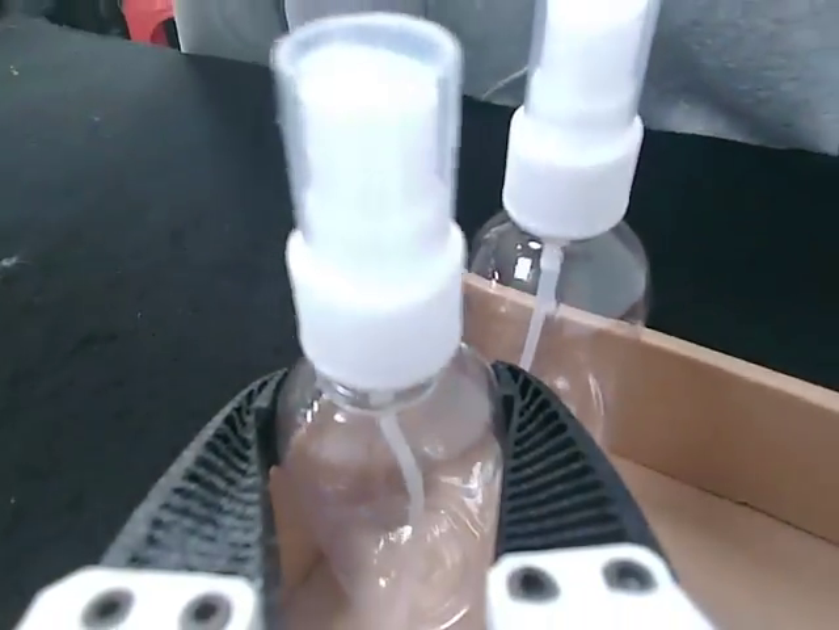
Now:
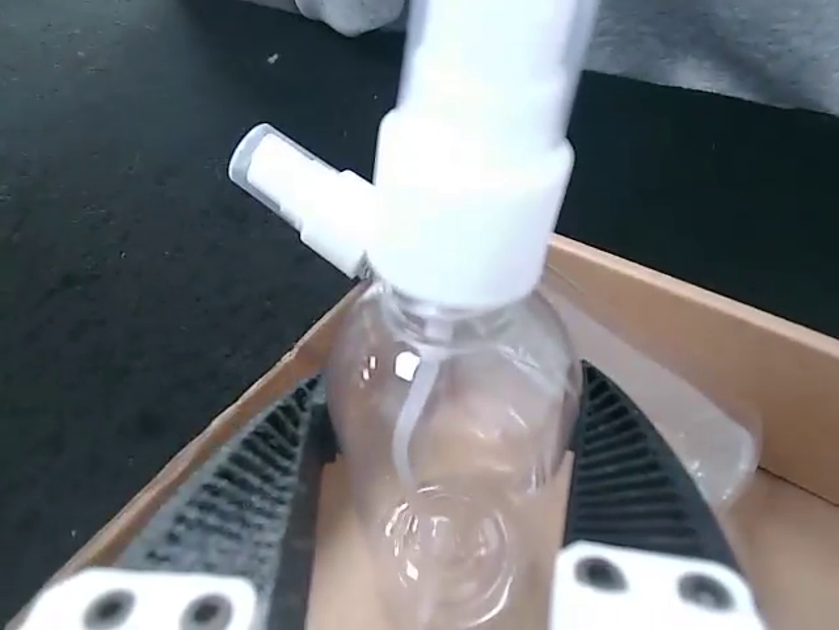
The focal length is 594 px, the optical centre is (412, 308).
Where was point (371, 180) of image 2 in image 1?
hidden
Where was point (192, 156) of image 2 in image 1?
[204, 215]
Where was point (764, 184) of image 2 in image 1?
[761, 225]
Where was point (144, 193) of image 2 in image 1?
[159, 253]
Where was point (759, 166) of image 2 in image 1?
[755, 207]
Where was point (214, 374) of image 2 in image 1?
hidden
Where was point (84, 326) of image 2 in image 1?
[102, 386]
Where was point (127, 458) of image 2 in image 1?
hidden
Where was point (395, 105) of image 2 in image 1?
hidden
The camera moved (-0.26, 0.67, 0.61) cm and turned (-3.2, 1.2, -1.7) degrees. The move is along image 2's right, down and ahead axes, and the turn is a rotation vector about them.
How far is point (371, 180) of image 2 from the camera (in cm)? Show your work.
Same point in image 1: hidden, so can't triangulate
Depth ≈ 27.2 cm
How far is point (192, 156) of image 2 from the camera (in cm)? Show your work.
Same point in image 1: (204, 215)
Lens distortion: small
Without the rotation = (204, 215) rotated by (3.2, -1.2, 1.7) degrees = (191, 173)
Disparity in y = 173 - 156 = 17 px
Pixels from centre = 173 - 308 = -135 px
Depth = (focal length × move down - pixels from centre × move ahead) / disparity = (594 × 0.67 - (-135) × 0.61) / 17 = (397.98 - (-82.35)) / 17 = 480.33 / 17 = 28.3 cm
